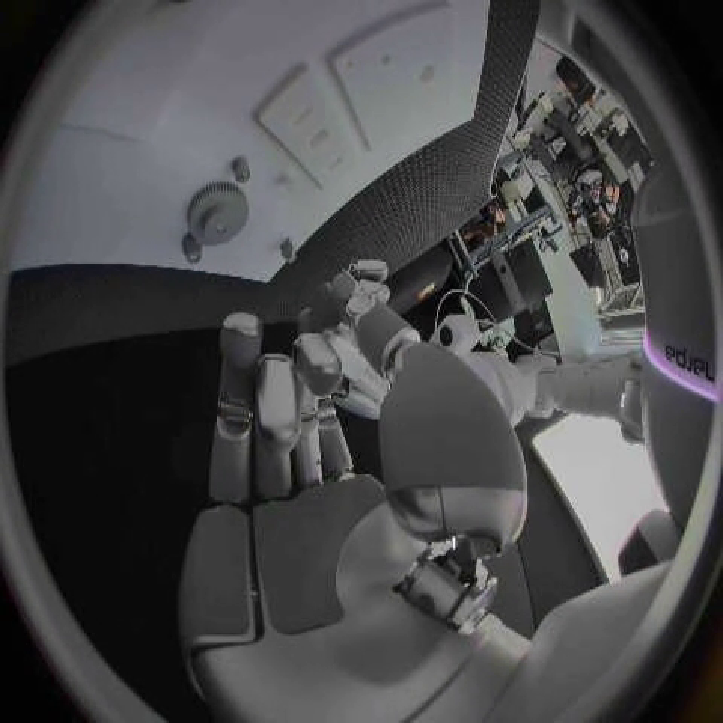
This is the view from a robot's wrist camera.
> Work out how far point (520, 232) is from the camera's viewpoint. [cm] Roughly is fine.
Point (520, 232) sits about 93 centimeters away.
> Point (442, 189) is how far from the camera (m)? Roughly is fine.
Roughly 0.33 meters from the viewpoint.
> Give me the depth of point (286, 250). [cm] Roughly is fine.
Estimated at 26 centimeters.
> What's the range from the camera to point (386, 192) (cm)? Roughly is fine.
Close to 28 centimeters.
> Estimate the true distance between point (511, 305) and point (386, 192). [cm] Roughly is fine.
roughly 116 centimeters
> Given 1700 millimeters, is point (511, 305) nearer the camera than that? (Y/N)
Y
